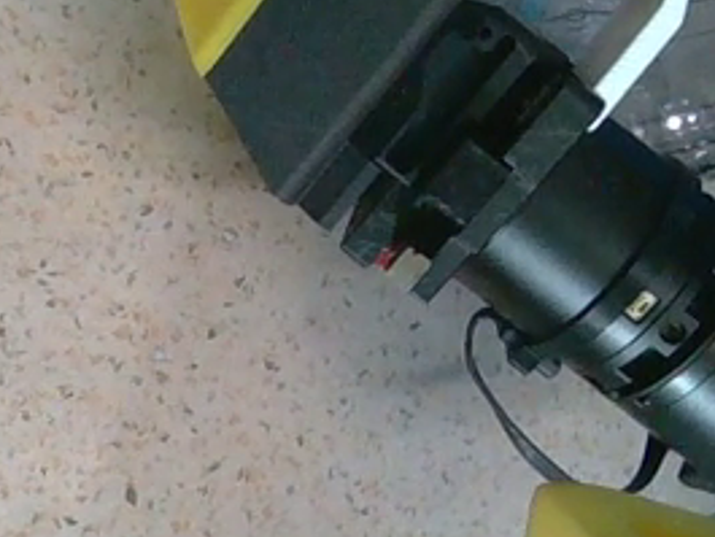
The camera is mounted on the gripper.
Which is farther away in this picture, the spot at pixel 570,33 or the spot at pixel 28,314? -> The spot at pixel 570,33.
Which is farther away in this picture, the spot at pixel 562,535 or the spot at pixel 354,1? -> The spot at pixel 354,1.
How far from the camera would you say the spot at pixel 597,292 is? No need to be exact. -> 25 cm.
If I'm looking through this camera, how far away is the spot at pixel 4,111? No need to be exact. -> 24 cm.
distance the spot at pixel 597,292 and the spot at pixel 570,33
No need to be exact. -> 16 cm.
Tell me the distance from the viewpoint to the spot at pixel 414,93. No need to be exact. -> 23 cm.
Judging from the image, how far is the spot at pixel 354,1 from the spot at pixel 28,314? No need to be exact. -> 11 cm.
